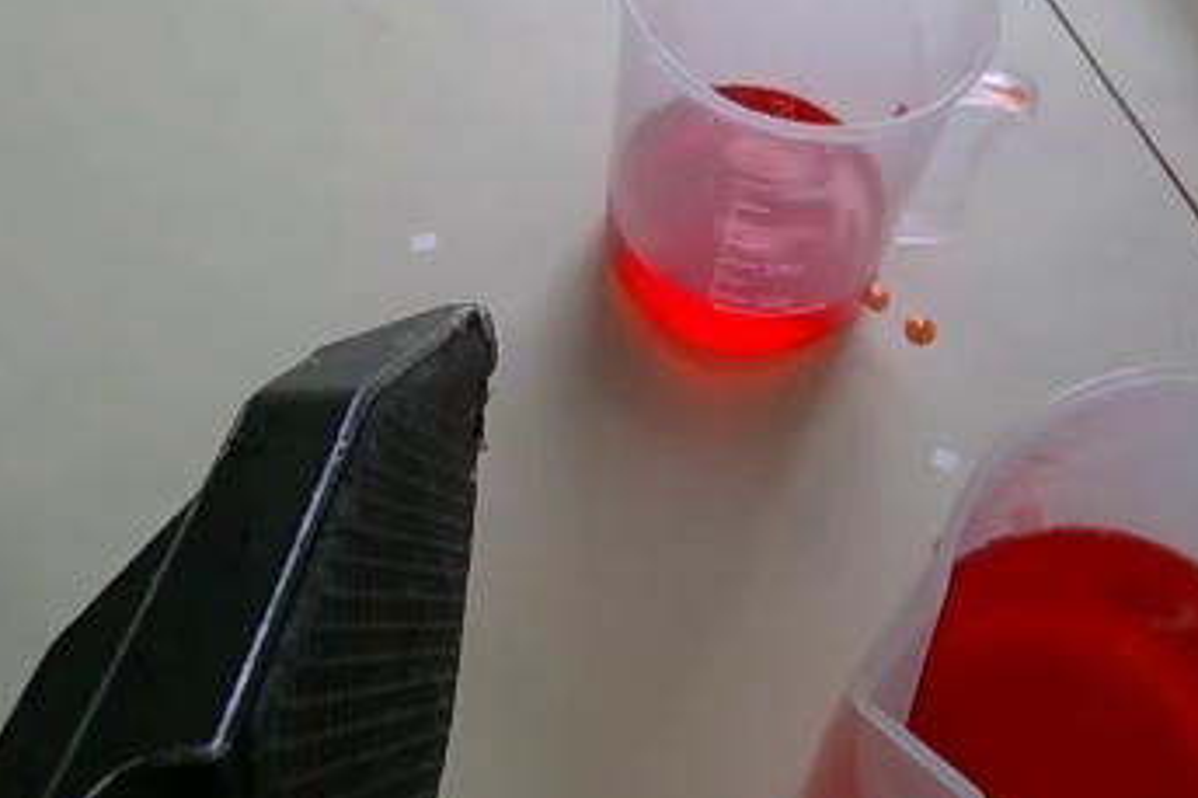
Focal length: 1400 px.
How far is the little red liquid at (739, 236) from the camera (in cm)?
29.8
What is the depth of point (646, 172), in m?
0.279
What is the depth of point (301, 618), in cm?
6.4
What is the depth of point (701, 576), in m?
0.286
